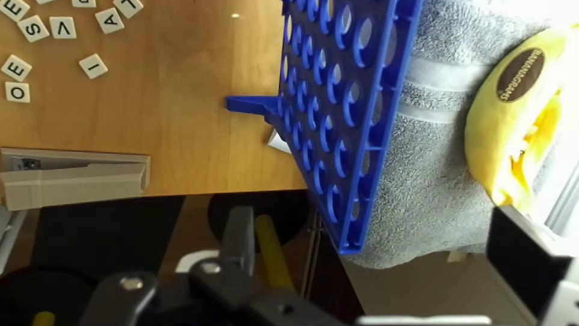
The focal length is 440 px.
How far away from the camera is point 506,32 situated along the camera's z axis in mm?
398

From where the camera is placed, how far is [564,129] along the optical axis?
18.31 inches

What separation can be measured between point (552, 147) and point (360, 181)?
0.366 m

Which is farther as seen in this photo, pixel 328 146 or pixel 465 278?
pixel 465 278

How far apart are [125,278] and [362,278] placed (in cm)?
112.3

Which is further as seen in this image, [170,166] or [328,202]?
[170,166]

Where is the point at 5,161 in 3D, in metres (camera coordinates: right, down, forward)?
(-0.281, -0.001, 0.439)

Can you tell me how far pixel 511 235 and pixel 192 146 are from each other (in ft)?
1.290

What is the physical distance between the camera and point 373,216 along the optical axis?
50.9 centimetres

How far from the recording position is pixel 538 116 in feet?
1.471

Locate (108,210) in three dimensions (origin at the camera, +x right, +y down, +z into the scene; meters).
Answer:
(-0.555, 0.145, 1.354)

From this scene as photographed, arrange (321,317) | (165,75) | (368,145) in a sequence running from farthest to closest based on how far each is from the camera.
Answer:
1. (165,75)
2. (368,145)
3. (321,317)

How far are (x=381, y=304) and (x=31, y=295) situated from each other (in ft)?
3.613

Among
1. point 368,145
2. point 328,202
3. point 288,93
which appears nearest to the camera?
point 368,145

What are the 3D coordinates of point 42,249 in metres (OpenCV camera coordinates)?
(-0.764, 0.270, 1.369)

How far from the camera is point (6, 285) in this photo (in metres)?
1.375

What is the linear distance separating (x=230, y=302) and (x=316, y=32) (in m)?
0.249

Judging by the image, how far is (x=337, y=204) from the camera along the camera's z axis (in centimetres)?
29.6

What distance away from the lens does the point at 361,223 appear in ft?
0.915

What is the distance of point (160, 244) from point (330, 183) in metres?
1.299

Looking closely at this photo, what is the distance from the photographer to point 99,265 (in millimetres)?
1454

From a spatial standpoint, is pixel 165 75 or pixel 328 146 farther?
pixel 165 75

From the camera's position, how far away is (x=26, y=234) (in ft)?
4.494
